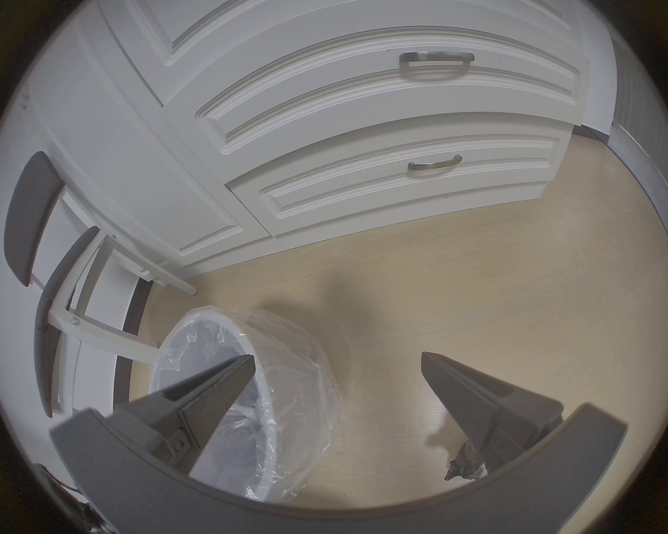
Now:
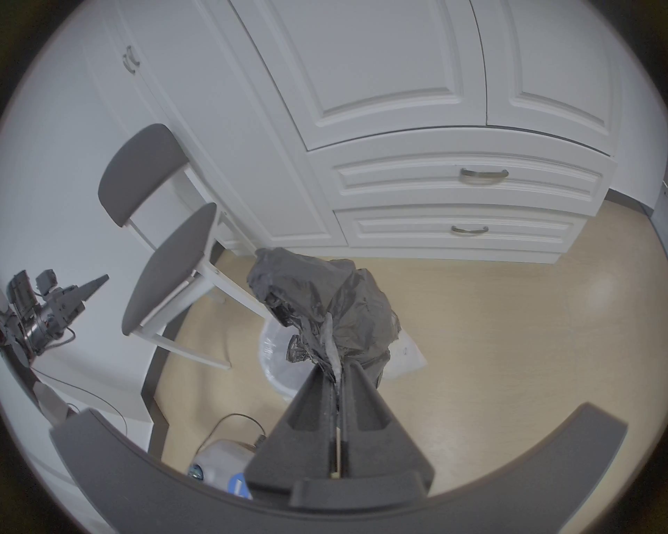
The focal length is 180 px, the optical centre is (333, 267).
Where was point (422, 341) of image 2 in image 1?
[409, 347]
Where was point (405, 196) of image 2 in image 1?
[321, 125]
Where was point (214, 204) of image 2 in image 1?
[95, 229]
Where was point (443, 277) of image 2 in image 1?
[413, 245]
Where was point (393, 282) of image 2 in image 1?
[345, 269]
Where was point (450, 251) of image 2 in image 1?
[413, 207]
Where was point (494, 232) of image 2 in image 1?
[469, 162]
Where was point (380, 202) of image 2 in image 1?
[286, 147]
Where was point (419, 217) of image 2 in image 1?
[354, 160]
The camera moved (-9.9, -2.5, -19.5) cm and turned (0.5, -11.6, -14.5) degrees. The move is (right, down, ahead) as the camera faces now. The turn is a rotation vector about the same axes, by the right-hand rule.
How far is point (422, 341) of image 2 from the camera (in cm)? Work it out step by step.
Match in image 1: (409, 347)
Lens distortion: too large to triangulate
Depth ≈ 46.9 cm
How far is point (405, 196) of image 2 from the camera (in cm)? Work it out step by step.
Match in image 1: (321, 125)
Lens distortion: too large to triangulate
Depth ≈ 41.4 cm
